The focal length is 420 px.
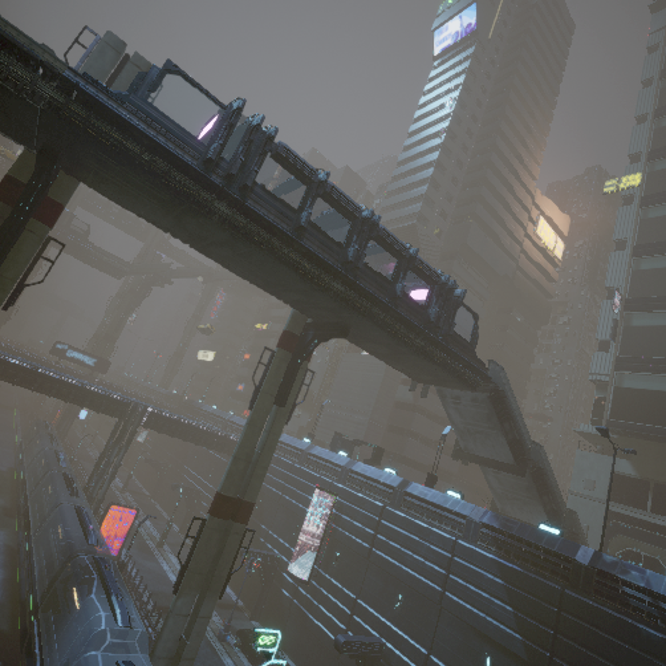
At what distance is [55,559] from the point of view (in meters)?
23.5

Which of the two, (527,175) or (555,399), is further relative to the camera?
(555,399)

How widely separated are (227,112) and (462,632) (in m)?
27.7

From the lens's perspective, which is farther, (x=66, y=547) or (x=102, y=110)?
(x=66, y=547)

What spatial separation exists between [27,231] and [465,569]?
27.3m

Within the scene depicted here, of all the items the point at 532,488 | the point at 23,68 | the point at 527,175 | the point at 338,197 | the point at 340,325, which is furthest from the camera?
the point at 527,175

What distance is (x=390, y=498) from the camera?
30.9 metres

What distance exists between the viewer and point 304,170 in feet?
55.5

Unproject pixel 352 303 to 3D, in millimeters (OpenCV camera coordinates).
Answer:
(864, -1434, 19605)

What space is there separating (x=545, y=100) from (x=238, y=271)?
74.3 m

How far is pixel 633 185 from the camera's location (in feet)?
159

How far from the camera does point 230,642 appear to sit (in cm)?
2992

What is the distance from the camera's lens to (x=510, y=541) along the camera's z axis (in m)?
24.0

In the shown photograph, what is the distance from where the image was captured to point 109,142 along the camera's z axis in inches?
524

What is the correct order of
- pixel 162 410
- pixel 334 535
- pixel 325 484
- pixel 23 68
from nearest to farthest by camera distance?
pixel 23 68 < pixel 334 535 < pixel 325 484 < pixel 162 410

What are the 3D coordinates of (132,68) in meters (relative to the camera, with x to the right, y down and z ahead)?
(-9.13, -12.04, 18.50)

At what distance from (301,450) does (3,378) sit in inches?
992

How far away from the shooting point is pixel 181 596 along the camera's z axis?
20.3 m

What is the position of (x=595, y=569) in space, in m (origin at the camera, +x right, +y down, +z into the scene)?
(12.27, 11.05, 20.76)

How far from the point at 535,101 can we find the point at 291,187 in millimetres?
67214

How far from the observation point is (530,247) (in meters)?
67.2

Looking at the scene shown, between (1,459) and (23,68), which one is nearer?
(23,68)

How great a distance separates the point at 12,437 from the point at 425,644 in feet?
232
